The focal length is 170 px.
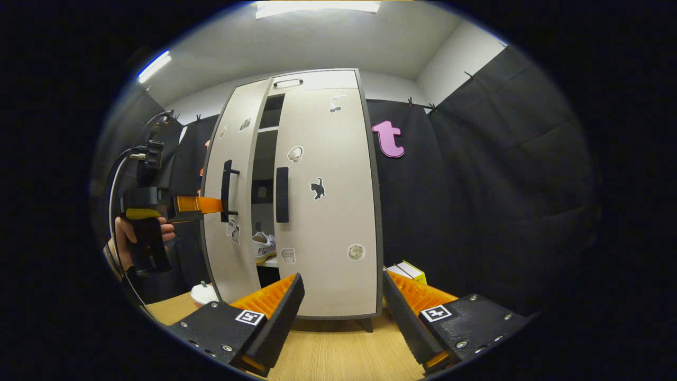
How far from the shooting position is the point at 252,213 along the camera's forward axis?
73.2 centimetres

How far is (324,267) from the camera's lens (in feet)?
1.302

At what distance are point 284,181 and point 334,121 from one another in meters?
0.249

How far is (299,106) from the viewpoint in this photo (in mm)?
472

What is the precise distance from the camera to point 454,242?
76.8 cm

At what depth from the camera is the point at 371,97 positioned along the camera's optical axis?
144.1 cm

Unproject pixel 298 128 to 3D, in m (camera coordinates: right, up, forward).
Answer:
(-0.121, 0.221, 0.455)

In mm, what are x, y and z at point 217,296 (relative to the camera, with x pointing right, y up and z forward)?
(-419, -395, 356)

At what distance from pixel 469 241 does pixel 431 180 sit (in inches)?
17.85

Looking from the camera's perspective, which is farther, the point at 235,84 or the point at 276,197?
the point at 235,84

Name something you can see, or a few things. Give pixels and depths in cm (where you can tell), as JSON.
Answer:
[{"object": "floor", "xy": [338, 354]}, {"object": "shoe cabinet", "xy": [312, 85], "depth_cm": 49.7}, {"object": "white shoe", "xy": [263, 245], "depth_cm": 42.1}]

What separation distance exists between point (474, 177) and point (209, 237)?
118.1 centimetres

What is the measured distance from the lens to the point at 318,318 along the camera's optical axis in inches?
14.45

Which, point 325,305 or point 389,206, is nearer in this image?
point 325,305

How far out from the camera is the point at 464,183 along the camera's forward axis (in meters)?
0.744

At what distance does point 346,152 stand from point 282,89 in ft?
1.327

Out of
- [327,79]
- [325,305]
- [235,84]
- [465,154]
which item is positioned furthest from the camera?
[235,84]

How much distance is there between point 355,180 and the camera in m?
0.430
